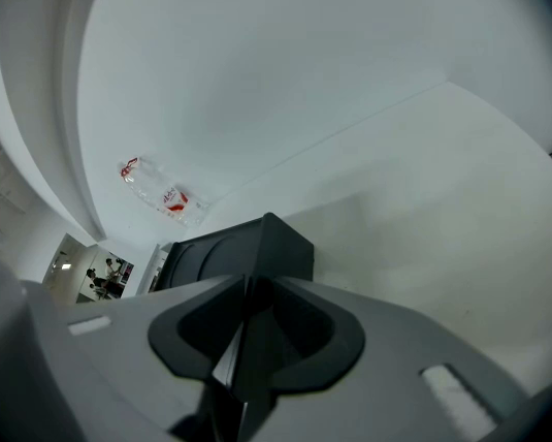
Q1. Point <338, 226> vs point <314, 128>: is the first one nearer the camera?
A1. Yes.

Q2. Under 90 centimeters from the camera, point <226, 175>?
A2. Yes.

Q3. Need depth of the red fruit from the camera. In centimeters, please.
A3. This image doesn't seem to have a red fruit in it.

